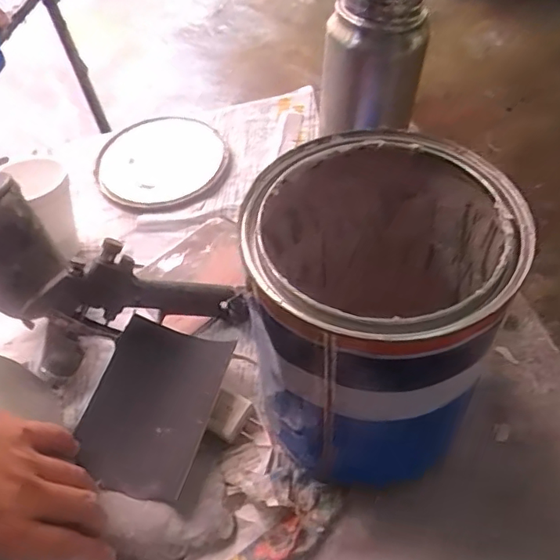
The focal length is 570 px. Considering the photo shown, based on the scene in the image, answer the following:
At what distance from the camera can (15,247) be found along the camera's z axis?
1.545ft

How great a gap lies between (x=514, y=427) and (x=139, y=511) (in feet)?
0.989

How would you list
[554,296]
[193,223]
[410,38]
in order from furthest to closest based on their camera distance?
[554,296] > [193,223] > [410,38]

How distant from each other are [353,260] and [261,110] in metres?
0.324

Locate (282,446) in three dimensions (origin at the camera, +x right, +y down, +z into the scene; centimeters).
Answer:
(0.2, 13.3, 45.5)

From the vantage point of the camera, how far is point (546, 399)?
474 mm

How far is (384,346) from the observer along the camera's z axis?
0.283 metres

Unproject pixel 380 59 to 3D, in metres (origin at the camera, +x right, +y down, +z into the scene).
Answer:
(0.074, -0.162, 0.424)

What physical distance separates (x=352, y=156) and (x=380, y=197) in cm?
4.4

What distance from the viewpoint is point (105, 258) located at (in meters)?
0.480

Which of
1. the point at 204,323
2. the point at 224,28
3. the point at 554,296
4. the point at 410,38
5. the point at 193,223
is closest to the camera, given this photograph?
the point at 410,38

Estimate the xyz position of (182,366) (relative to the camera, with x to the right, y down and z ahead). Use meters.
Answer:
(-0.083, 0.074, 0.489)

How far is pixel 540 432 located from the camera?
18.01 inches

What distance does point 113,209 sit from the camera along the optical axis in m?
0.638

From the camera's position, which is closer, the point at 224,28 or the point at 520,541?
the point at 520,541

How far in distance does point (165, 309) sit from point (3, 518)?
214 mm

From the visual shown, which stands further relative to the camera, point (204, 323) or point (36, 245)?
point (204, 323)

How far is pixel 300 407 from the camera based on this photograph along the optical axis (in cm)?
45.9

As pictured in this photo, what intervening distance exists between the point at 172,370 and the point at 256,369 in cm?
7.3

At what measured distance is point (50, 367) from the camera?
487mm

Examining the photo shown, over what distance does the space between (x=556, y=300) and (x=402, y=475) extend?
1.062 m

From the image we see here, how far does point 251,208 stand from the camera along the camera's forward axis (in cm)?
34.6

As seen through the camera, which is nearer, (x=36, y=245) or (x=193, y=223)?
(x=36, y=245)
